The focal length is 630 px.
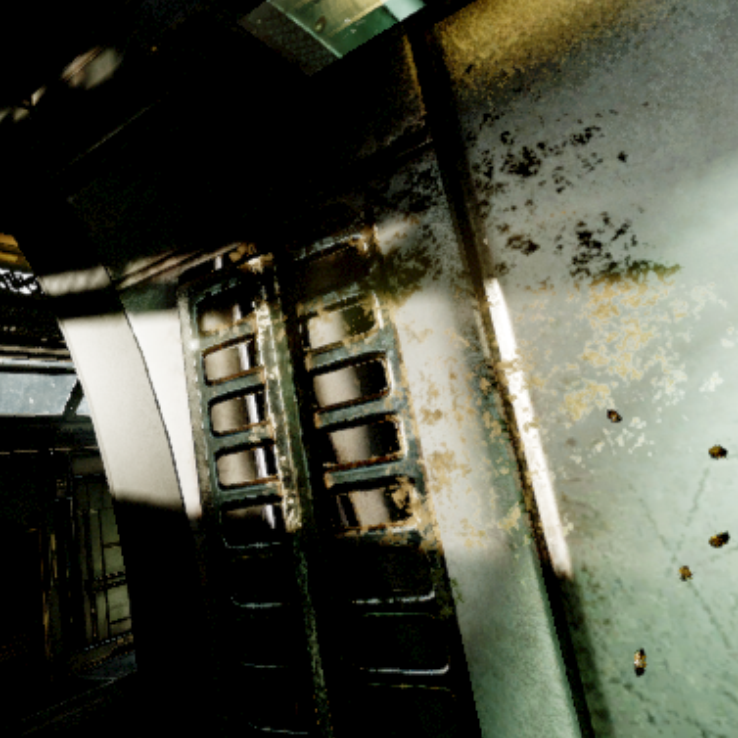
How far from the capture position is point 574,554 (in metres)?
1.08

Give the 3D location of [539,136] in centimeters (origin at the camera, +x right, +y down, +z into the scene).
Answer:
(30, -42, 113)

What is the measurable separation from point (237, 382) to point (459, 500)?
0.59 m

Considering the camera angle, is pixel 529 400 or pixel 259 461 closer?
pixel 529 400

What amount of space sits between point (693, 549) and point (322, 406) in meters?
0.69

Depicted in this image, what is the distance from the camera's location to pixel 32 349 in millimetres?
6205

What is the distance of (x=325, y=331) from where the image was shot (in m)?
1.34

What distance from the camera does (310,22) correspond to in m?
1.20

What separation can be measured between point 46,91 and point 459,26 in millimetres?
1429

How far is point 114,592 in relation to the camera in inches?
329

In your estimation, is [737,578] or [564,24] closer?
[737,578]

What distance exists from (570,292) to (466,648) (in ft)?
2.07

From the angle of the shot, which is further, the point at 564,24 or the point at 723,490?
the point at 564,24

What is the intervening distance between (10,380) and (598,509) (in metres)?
82.0

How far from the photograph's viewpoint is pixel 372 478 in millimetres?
1271

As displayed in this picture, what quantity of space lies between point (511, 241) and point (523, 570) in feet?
1.84

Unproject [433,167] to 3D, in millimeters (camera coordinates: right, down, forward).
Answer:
(118, -390, 1199)

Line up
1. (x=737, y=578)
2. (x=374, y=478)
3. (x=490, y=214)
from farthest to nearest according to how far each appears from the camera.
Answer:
1. (x=374, y=478)
2. (x=490, y=214)
3. (x=737, y=578)

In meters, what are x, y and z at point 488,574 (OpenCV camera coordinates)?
(0.19, 0.34, 1.12)

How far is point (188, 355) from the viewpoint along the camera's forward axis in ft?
4.99

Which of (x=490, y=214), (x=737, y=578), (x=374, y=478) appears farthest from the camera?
(x=374, y=478)

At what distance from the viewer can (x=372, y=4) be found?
1.17 metres

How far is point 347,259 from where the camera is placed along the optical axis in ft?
4.34
